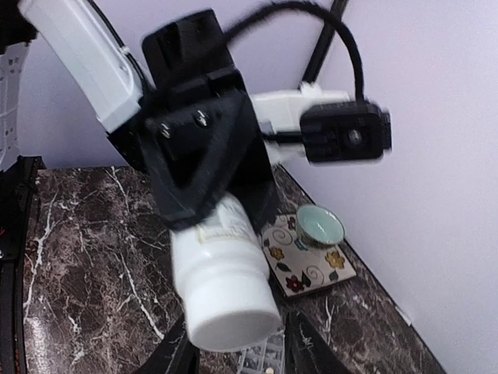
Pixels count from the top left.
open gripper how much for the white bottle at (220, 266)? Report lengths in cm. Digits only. 3.1
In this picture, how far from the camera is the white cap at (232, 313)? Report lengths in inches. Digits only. 2.6
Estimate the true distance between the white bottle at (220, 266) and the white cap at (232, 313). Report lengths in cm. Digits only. 1.5
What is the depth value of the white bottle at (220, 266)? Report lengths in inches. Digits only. 3.0
